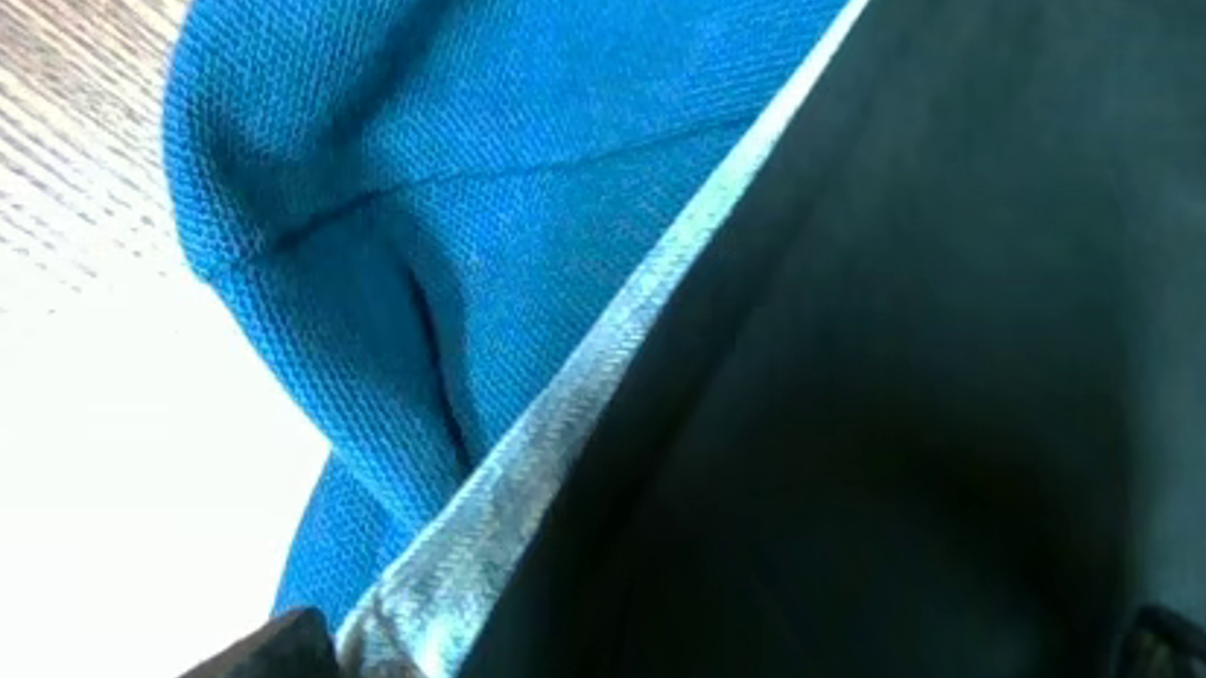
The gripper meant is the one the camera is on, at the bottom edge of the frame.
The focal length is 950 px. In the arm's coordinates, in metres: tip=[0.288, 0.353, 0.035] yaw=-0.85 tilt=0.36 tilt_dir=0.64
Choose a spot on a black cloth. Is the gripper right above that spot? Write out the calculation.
Black cloth: pixel (1119, 320)
Where the gripper would land: (727, 595)
Gap right in the picture ≈ 0.050 m
Gap up in the picture ≈ 0.032 m
Picture right, in the arm's axes = (cos(yaw), sin(yaw)) = (cos(-0.85), sin(-0.85)) = (0.660, -0.751)
Picture up, in the arm's axes = (-sin(yaw), cos(yaw)) = (0.751, 0.660)
Move = gap right × picture right + gap up × picture up = 0.050 × (0.660, -0.751) + 0.032 × (0.751, 0.660) = (0.057, -0.016) m
Target = tip + move = (0.288, 0.353) + (0.057, -0.016) = (0.345, 0.337) m
Length of the move = √(0.057² + (-0.016)²) = 0.059 m
Lined up (within 0.02 m)? 0.059 ≥ 0.02, so no
